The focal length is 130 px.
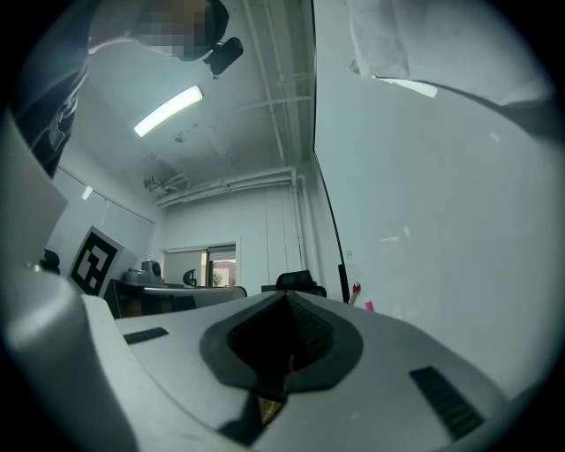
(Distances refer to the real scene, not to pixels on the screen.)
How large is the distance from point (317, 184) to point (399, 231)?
2392 millimetres

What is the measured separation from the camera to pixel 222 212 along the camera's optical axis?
8.439ft

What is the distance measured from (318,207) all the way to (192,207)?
279.5 centimetres

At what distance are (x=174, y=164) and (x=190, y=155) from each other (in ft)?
1.776

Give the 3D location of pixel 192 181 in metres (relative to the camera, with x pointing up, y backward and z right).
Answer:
(0.983, -2.556, -2.094)

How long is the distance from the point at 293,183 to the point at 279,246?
115.0cm

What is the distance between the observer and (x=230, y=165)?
2.740 metres

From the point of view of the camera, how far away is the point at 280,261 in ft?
6.763

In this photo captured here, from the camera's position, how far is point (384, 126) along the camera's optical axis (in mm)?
139

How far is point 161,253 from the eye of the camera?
255.4cm

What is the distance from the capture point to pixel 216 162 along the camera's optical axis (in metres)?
2.611

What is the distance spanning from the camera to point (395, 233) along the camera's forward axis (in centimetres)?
16.5

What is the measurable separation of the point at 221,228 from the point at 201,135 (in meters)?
1.828

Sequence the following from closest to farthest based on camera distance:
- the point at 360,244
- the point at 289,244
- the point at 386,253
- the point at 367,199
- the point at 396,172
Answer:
the point at 396,172 → the point at 386,253 → the point at 367,199 → the point at 360,244 → the point at 289,244

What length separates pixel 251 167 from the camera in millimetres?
2798

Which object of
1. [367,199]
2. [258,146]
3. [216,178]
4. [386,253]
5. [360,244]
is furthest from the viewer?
[216,178]

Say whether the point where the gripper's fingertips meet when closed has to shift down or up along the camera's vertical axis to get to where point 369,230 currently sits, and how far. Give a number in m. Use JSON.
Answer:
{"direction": "up", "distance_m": 0.042}

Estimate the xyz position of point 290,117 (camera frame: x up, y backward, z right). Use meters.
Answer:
(1.707, -1.784, 0.072)

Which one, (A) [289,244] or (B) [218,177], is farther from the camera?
(B) [218,177]

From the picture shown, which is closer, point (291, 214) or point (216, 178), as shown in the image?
point (291, 214)

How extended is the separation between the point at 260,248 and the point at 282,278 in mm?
1081

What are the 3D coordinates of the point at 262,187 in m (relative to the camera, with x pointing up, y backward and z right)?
(0.758, -2.605, -0.459)

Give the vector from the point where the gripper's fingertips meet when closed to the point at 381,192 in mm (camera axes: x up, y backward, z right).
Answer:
(107, -81, 164)

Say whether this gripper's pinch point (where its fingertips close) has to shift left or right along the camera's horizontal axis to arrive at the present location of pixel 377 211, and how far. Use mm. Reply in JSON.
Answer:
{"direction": "right", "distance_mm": 169}

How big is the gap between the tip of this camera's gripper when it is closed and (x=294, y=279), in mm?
1147

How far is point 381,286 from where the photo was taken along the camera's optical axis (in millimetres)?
204

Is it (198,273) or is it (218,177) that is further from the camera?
(218,177)
